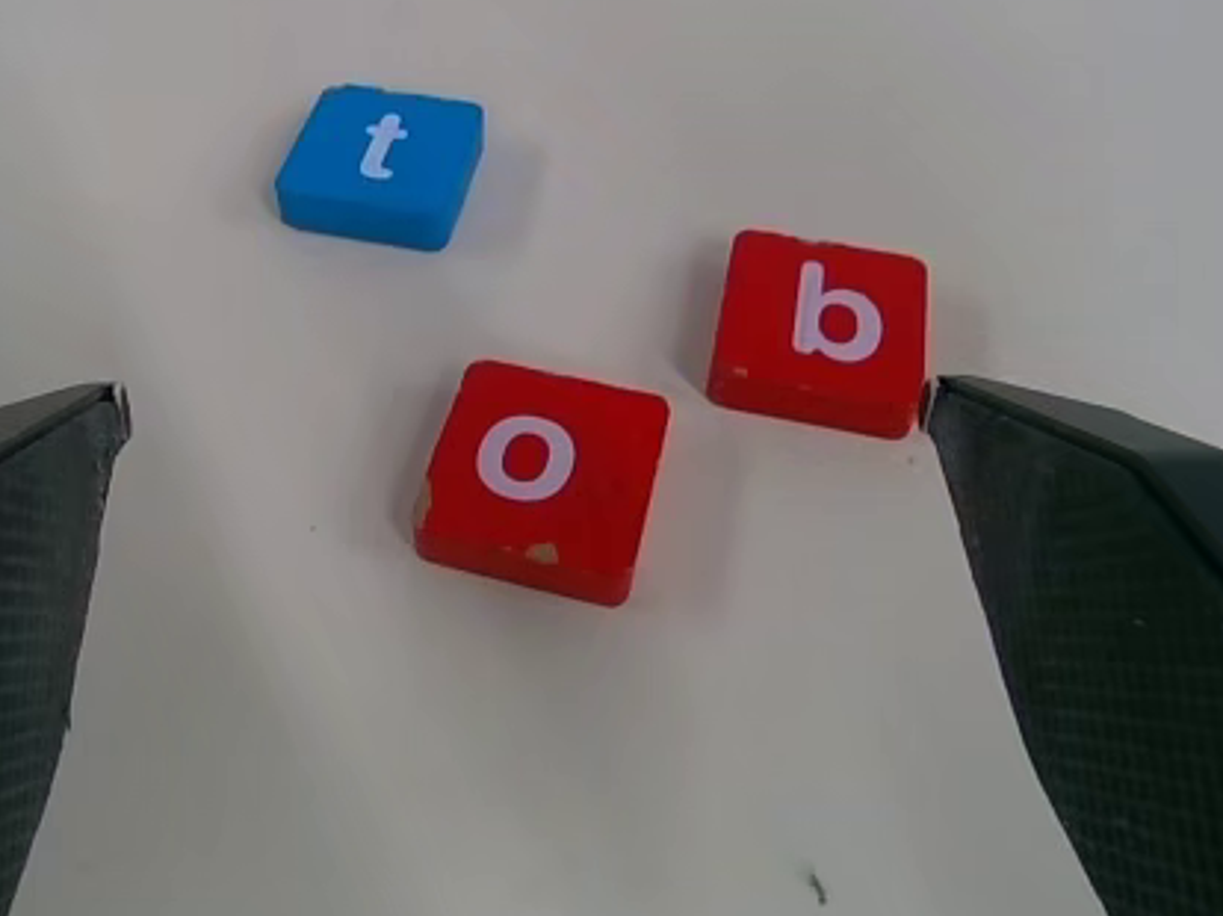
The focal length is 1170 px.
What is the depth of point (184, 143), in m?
0.222
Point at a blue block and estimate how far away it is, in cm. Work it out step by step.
Location: (379, 169)
Endpoints: (294, 150), (471, 180)
Apparent span = √((471 − 294)² + (180 − 150)²) = 180 px
Actual span ≈ 3.1 cm
Distance = focal length × actual span / apparent span = 1170 × 3.1 / 180 = 20.1 cm
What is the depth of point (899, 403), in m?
0.168
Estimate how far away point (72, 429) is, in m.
0.092
